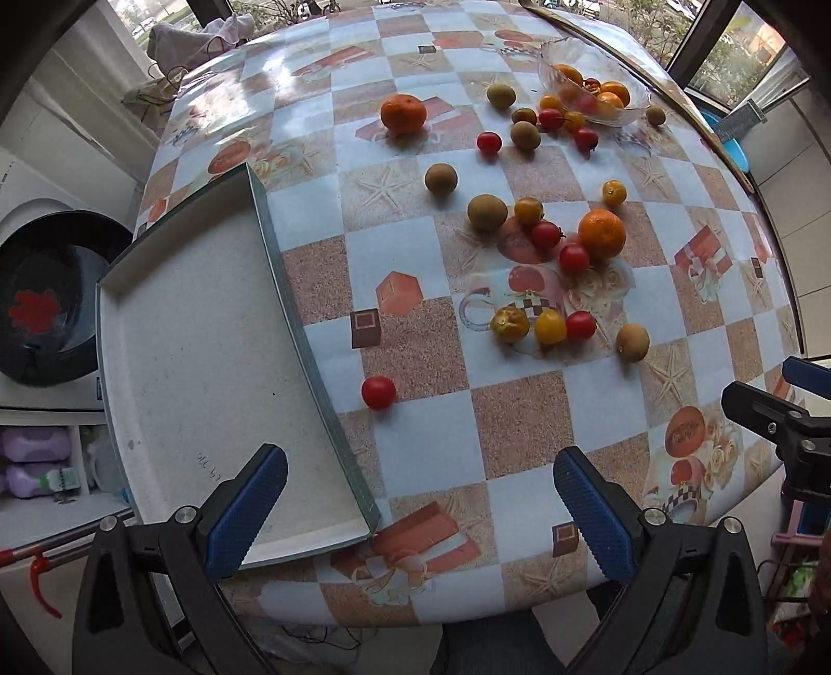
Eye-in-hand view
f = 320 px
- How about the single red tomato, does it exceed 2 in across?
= nope
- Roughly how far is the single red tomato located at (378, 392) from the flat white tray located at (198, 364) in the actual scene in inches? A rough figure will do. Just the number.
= 6
